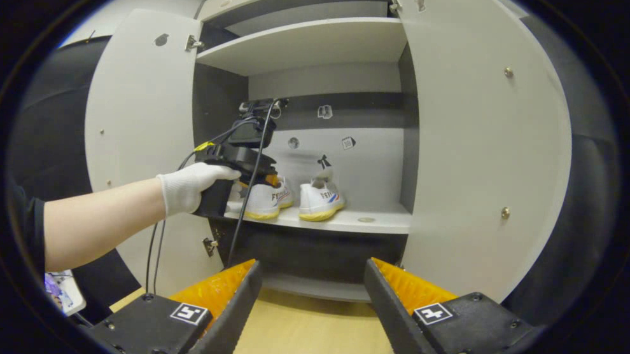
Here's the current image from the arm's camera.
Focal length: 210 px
Can you measure the surface at column 330, row 114 to the surface at column 351, row 163, in inches? 6.9
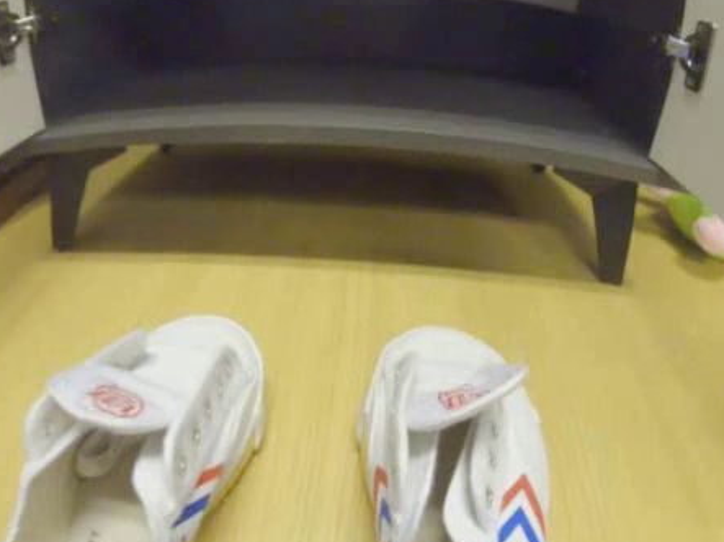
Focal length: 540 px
Can you measure the surface at column 525, row 247 to the surface at column 700, row 537, in inches? 12.1
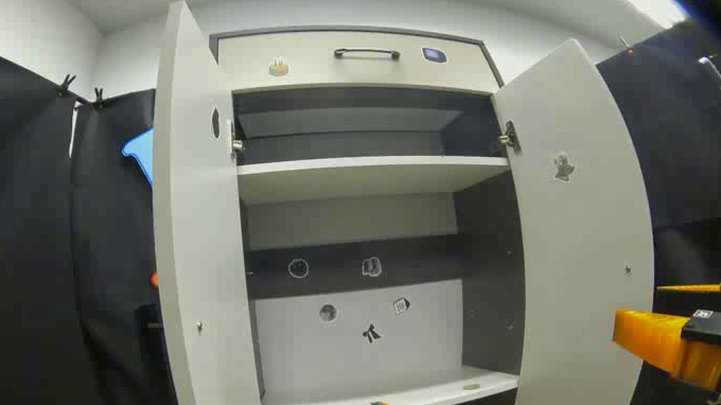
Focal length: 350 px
Can you measure the surface at column 166, row 217 to the surface at column 269, row 176, in inches? 12.2
